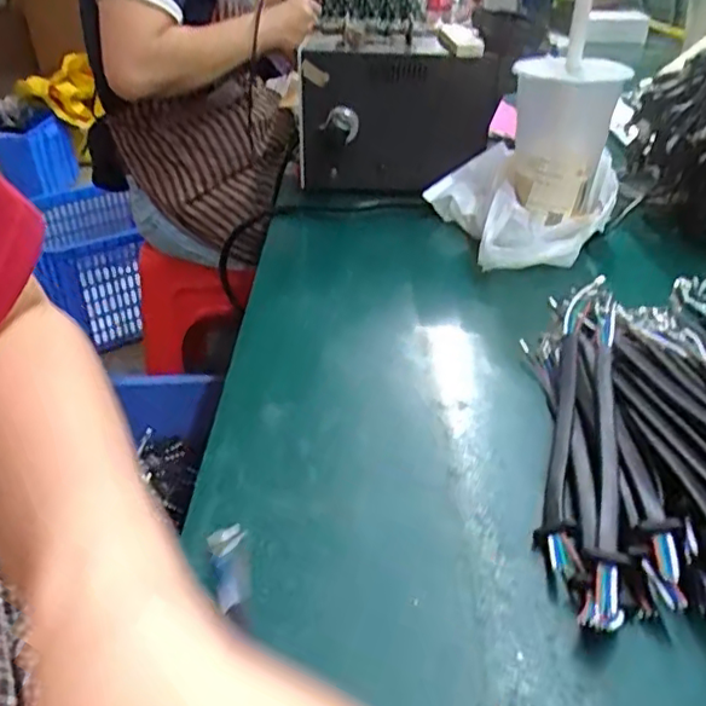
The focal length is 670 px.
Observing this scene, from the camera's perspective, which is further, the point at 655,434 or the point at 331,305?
the point at 331,305

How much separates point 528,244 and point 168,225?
720 millimetres

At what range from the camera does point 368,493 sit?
1.135 feet

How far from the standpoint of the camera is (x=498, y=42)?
1.889ft

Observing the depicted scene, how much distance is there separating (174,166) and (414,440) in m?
0.80

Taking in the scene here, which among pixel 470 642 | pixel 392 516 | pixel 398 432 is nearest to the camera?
pixel 470 642

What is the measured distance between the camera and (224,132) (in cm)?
102.8

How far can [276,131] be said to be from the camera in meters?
1.09

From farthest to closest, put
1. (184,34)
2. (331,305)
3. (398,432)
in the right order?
(184,34) > (331,305) > (398,432)

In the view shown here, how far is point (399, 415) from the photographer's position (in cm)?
39.5

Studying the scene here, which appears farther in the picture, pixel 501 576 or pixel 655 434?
pixel 655 434

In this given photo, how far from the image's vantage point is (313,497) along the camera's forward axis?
341 millimetres

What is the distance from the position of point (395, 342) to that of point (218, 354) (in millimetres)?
1113

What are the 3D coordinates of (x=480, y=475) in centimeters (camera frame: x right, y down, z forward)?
(6.7, 6.4, 35.3)

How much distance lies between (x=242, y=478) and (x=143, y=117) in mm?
824

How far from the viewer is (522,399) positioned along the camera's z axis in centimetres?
40.2

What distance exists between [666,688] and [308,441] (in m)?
0.20

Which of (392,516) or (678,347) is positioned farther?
(678,347)

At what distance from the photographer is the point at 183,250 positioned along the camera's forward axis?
1.11m

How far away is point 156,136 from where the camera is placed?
1019 millimetres

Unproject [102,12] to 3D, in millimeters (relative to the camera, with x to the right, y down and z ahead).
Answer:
(-318, -432, 852)

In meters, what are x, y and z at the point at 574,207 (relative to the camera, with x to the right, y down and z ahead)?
(0.192, -0.126, 0.580)

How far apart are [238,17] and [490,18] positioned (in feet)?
1.57
